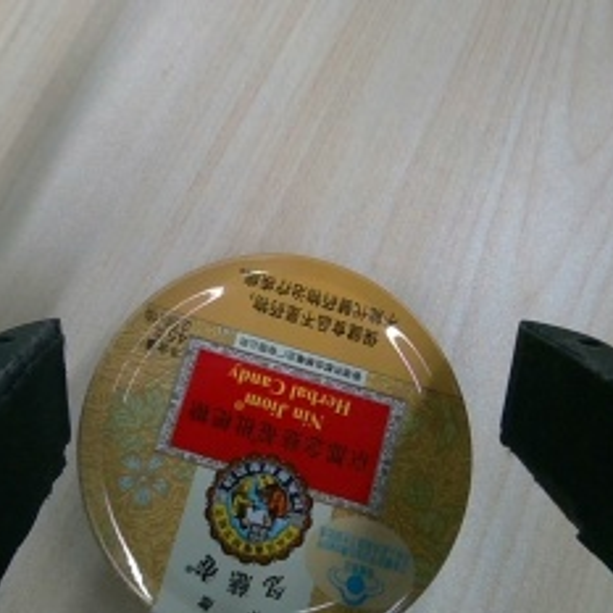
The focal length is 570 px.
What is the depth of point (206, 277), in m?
0.10
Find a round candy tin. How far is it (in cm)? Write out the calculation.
Position in the image: (272, 440)
Edge pixels: (80, 441), (469, 441)
Apparent size = 469 - 80 = 389 px
Physical size: about 6.9 cm
Depth = focal length * physical size / apparent size = 570 * 6.9 / 389 = 10.1 cm
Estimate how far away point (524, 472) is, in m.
0.13
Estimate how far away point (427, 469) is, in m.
0.10
